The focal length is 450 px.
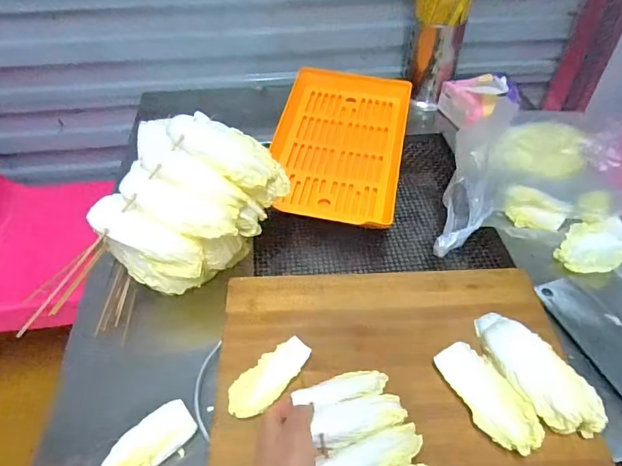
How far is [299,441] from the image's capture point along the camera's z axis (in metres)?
0.358

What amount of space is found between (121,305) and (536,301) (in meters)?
0.505

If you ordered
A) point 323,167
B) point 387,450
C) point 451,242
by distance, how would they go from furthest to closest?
point 323,167 → point 451,242 → point 387,450

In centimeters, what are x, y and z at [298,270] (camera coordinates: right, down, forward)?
(-1.8, 5.5, 65.5)

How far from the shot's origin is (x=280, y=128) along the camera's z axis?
2.483 feet

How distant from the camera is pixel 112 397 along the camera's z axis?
507 mm

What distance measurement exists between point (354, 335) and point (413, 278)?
104mm

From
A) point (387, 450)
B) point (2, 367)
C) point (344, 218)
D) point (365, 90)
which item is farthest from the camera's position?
point (2, 367)

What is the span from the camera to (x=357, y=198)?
705 millimetres

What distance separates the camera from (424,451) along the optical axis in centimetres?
43.6

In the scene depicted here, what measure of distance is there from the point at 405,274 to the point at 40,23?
86.7cm

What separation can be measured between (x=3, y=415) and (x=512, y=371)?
106.2 centimetres

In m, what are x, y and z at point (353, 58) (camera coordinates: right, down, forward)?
(0.091, -0.379, 0.970)

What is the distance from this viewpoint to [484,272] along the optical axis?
1.833 ft

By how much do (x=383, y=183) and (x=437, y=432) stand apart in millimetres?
388

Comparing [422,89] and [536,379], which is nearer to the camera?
[536,379]

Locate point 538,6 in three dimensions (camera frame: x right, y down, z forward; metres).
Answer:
(0.471, -0.468, 0.926)

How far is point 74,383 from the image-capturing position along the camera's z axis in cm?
49.8

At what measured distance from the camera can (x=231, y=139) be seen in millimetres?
533

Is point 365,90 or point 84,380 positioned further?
point 365,90

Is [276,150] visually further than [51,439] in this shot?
Yes

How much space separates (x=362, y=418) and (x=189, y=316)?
10.40 inches

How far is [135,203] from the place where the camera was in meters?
0.494
